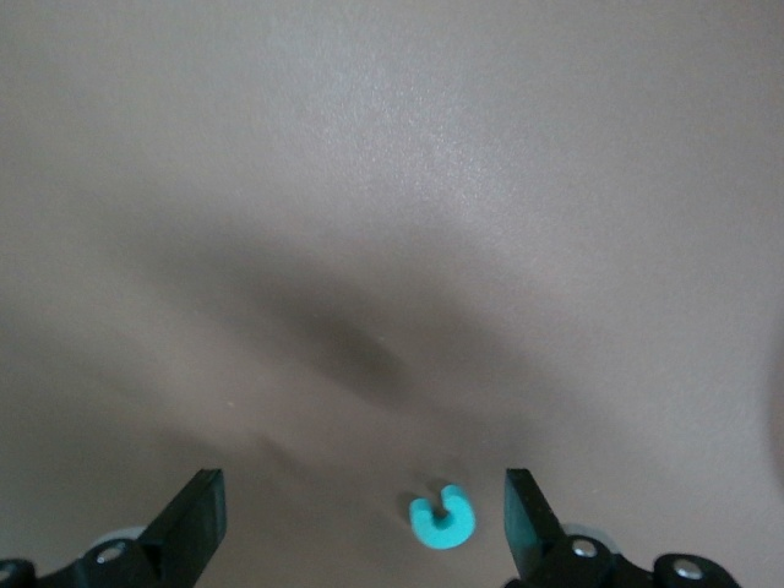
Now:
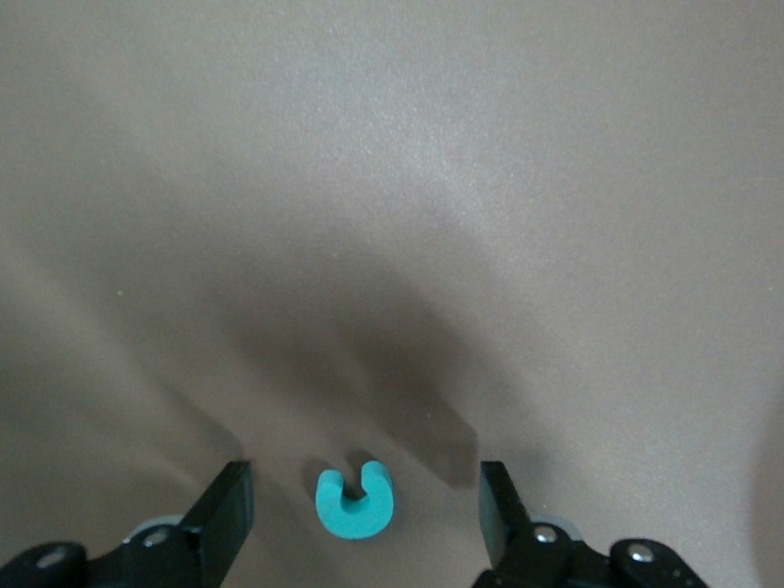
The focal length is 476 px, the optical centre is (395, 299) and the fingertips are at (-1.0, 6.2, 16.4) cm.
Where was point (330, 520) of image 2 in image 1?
[426, 536]
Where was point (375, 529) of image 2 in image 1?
[463, 538]
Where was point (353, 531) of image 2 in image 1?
[446, 541]
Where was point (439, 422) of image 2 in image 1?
[495, 442]
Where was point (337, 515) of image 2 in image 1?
[431, 532]
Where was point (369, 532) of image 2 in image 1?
[459, 540]
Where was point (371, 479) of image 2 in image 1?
[450, 499]
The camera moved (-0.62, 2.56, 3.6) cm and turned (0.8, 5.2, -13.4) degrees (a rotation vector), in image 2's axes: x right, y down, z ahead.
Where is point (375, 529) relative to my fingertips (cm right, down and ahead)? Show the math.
Same point in image 1: (463, 538)
Lens distortion: small
Corrected for the turn = (463, 538) rotated by (-0.8, -5.2, 13.4) degrees = (362, 550)
Shift in y = 550 - 529 = 21 px
Pixels from centre = 550 - 299 = 251 px
Depth = (focal length * move down - pixels from centre * move ahead) / shift = (476 * 2.56 - 251 * 3.6) / 21 = (1218.56 - 903.6) / 21 = 314.96 / 21 = 15.0 cm
Right of the camera = (x - centre x) * depth / focal length = (375 - 395) * 15.0 / 476 = -0.6 cm
Down from the camera = (y - centre y) * depth / focal length = (529 - 299) * 15.0 / 476 = 7.2 cm
Offset = (right, down, depth) - fingertips = (-0.6, 7.2, 15.0) - (-1.0, 6.2, 16.4) = (0.4, 1.0, -1.4) cm
If I closed now, would that point be between the fingertips? yes
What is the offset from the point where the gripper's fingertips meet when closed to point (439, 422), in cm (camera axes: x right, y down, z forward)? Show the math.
Same point in image 1: (495, 442)
Lens distortion: small
Corrected for the turn = (495, 442) rotated by (-0.8, -5.2, 13.4) degrees = (415, 462)
Shift in y = 462 - 422 = 40 px
Pixels from centre = 462 - 299 = 163 px
Depth = (focal length * move down - pixels from centre * move ahead) / shift = (476 * 2.56 - 163 * 3.6) / 40 = (1218.56 - 586.8) / 40 = 631.76 / 40 = 15.8 cm
Right of the camera = (x - centre x) * depth / focal length = (439 - 395) * 15.8 / 476 = 1.5 cm
Down from the camera = (y - centre y) * depth / focal length = (422 - 299) * 15.8 / 476 = 4.1 cm
Offset = (right, down, depth) - fingertips = (1.5, 4.1, 15.8) - (-1.0, 6.2, 16.4) = (2.5, -2.1, -0.6) cm
If I closed now, would that point be between the fingertips? no
